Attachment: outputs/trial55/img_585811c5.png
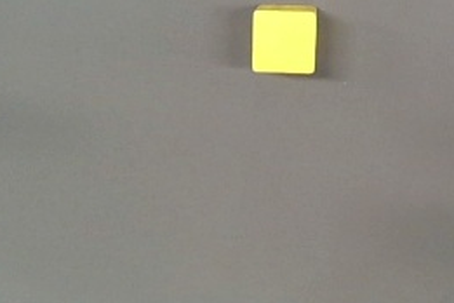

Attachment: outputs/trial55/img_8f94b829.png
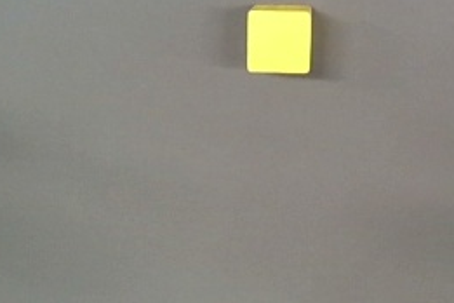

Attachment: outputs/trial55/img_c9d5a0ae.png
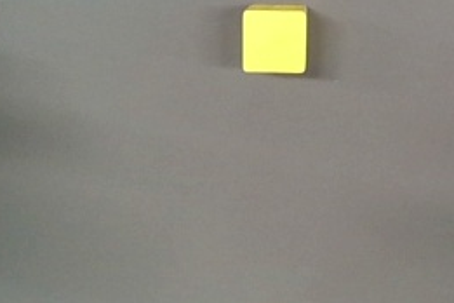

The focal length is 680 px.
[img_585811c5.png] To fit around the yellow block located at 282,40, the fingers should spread 53 mm.
